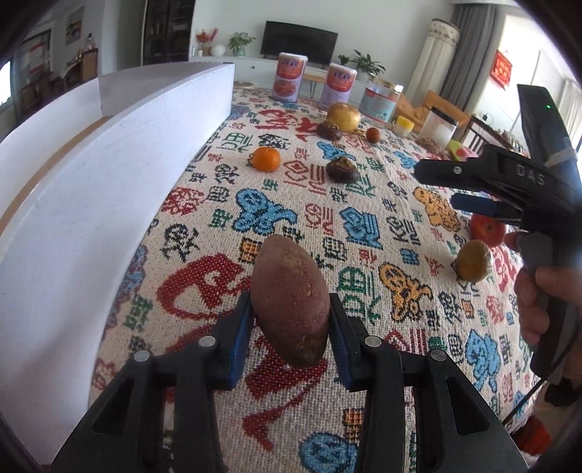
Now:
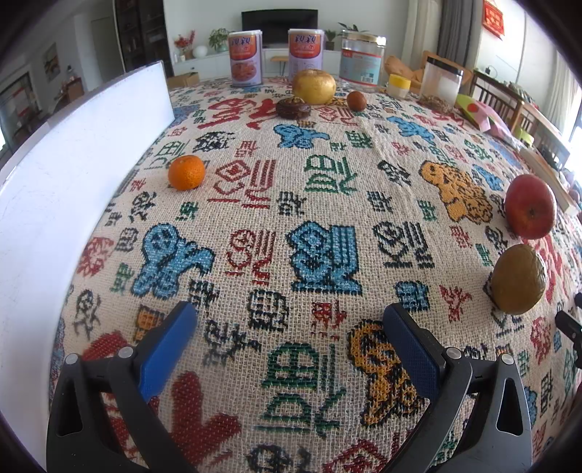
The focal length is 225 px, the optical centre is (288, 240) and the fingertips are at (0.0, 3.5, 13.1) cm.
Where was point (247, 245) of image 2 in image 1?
[317, 213]
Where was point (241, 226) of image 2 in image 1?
[311, 202]
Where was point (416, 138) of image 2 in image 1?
[412, 170]
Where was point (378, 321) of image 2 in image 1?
[392, 264]
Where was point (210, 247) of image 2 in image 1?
[293, 209]
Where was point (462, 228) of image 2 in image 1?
[438, 230]
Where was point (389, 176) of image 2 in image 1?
[394, 192]
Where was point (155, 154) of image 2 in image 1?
[223, 138]
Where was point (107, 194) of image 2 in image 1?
[187, 159]
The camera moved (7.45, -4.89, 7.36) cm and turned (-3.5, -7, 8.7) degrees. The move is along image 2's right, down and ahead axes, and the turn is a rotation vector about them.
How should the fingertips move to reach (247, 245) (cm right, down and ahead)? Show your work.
In image 1: (317, 213)
Lens distortion: small
Corrected for the turn = (317, 213) rotated by (3.5, 7, -8.7) degrees = (340, 192)
Disparity in x = 340 - 247 = 93 px
Pixels from centre = 340 - 288 = 52 px
Depth = (focal length * move right - pixels from centre * move ahead) / disparity = (225 * 7.45 - 52 * 7.36) / 93 = (1676.25 - 382.72) / 93 = 1293.53 / 93 = 13.9 cm
Right of the camera = (x - centre x) * depth / focal length = (247 - 288) * 13.9 / 225 = -2.5 cm
Down from the camera = (y - centre y) * depth / focal length = (245 - 240) * 13.9 / 225 = 0.3 cm
Offset = (right, down, depth) - fingertips = (-2.5, 0.3, 13.9) - (0.0, 3.5, 13.1) = (-2.5, -3.2, 0.8) cm
Between the fingers? no
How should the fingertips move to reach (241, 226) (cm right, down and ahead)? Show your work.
In image 1: (311, 202)
Lens distortion: small
Corrected for the turn = (311, 202) rotated by (3.5, 7, -8.7) degrees = (332, 182)
Disparity in x = 332 - 241 = 91 px
Pixels from centre = 332 - 288 = 44 px
Depth = (focal length * move right - pixels from centre * move ahead) / disparity = (225 * 7.45 - 44 * 7.36) / 91 = (1676.25 - 323.84) / 91 = 1352.41 / 91 = 14.9 cm
Right of the camera = (x - centre x) * depth / focal length = (241 - 288) * 14.9 / 225 = -3.1 cm
Down from the camera = (y - centre y) * depth / focal length = (226 - 240) * 14.9 / 225 = -0.9 cm
Offset = (right, down, depth) - fingertips = (-3.1, -0.9, 14.9) - (0.0, 3.5, 13.1) = (-3.1, -4.4, 1.8) cm
Between the fingers? no
